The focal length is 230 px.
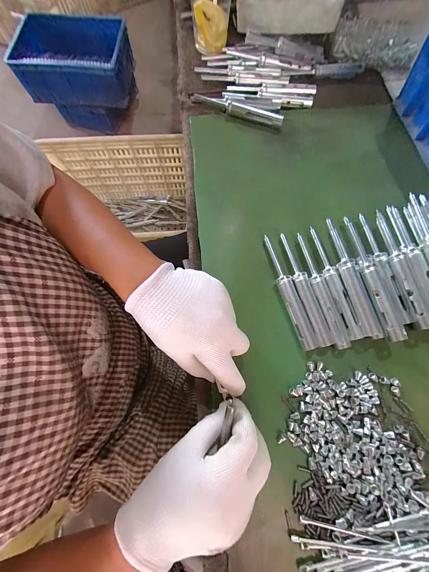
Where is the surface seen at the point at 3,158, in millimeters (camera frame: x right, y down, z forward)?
(-202, -121, 231)

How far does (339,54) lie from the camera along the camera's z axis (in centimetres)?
39.5

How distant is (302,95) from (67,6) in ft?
4.221

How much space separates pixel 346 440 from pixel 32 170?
42.8 cm

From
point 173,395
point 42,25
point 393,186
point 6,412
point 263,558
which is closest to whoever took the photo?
point 6,412

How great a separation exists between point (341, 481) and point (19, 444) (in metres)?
0.283

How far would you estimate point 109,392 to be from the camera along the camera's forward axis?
1.082 ft

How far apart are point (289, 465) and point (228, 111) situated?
47.8 cm

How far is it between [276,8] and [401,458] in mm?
618

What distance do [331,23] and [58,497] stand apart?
818mm

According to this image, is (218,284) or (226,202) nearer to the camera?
(218,284)

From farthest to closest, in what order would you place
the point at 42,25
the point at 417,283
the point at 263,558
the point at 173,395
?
the point at 42,25 → the point at 173,395 → the point at 417,283 → the point at 263,558

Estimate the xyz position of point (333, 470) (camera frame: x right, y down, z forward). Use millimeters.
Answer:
(119, 184, 227)

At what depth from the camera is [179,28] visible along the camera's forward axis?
0.448 meters

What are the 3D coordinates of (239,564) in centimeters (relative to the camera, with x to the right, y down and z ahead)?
(2.4, 26.1, 21.3)

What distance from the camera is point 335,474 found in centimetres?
22.6

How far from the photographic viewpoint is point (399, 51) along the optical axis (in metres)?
0.394

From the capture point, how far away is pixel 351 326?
0.264 meters

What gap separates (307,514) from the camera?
21.8 cm

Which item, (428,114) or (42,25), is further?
(42,25)

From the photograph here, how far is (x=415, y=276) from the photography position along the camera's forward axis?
0.257 meters

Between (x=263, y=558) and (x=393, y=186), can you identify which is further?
(x=393, y=186)

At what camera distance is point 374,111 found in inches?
15.15
